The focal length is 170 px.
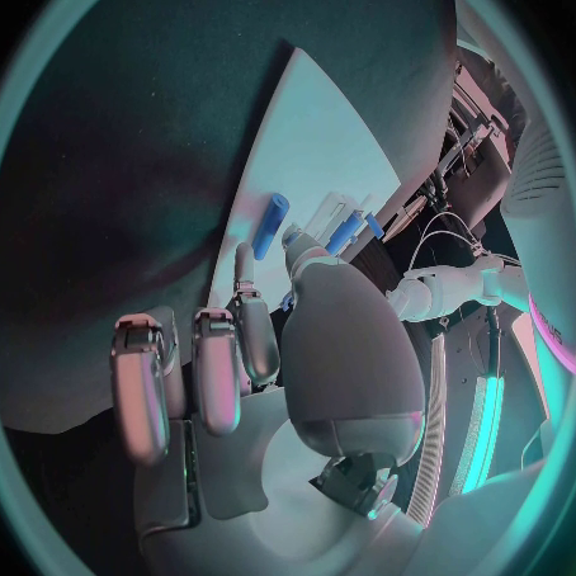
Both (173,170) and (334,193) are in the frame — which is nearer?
(173,170)

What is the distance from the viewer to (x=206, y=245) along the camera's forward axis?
12.0 cm

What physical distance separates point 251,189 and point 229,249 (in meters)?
0.048

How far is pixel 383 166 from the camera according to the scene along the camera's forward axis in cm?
20.3

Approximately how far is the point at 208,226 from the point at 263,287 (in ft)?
0.511

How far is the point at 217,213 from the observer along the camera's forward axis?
105 millimetres

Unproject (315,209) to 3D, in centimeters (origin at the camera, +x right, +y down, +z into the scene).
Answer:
(3.0, -6.8, 17.9)

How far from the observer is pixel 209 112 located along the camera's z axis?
5.6cm

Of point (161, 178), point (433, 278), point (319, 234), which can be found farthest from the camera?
point (433, 278)

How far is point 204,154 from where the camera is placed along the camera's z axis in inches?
2.76

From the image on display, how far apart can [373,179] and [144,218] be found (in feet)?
0.873

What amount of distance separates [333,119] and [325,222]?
101 mm

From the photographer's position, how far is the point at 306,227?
7.83 inches

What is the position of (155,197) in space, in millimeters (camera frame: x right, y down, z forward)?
(-68, -38, 67)

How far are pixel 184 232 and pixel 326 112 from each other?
0.114 metres

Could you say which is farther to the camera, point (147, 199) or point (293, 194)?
point (293, 194)

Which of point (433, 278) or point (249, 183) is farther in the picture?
point (433, 278)

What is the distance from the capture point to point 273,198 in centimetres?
11.3

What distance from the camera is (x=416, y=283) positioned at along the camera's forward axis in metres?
0.367

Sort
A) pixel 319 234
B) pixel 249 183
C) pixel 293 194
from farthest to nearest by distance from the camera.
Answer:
pixel 319 234 > pixel 293 194 > pixel 249 183

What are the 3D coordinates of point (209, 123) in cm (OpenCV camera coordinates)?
(-3.5, -6.1, 6.0)

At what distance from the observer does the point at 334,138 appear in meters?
0.113

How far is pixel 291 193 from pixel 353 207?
0.324 ft
